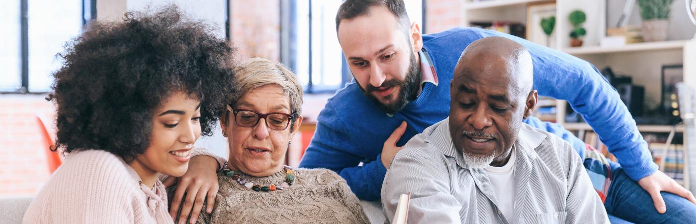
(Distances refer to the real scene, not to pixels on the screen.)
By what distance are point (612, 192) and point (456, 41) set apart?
83cm

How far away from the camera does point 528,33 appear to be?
4.53 meters

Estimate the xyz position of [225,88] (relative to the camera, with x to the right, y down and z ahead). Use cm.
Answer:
(-32, -6, 150)

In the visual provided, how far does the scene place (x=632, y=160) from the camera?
6.90 feet

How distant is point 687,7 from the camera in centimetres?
338

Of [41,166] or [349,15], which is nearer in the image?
[349,15]

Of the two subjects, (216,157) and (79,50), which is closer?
(79,50)

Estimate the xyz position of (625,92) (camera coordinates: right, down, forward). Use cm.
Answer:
(191, -14, 398)

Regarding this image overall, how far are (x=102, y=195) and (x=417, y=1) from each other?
17.9 feet

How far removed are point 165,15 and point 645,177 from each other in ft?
5.76

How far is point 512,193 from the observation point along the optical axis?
157cm

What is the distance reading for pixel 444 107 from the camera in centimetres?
206

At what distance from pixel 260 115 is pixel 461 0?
4255 mm

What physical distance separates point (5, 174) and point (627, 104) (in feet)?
17.1

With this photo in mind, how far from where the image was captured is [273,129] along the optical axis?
5.34 ft

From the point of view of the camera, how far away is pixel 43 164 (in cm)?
535

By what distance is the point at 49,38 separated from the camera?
5383mm

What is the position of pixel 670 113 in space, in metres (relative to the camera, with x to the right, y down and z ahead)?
(2.20, 0.01, 3.92)

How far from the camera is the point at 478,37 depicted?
2137mm

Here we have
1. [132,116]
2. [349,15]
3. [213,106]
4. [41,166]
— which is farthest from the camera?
[41,166]

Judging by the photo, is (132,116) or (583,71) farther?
(583,71)

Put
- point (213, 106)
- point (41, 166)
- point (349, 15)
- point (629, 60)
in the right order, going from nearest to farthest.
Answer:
1. point (213, 106)
2. point (349, 15)
3. point (629, 60)
4. point (41, 166)

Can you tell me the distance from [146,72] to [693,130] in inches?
130
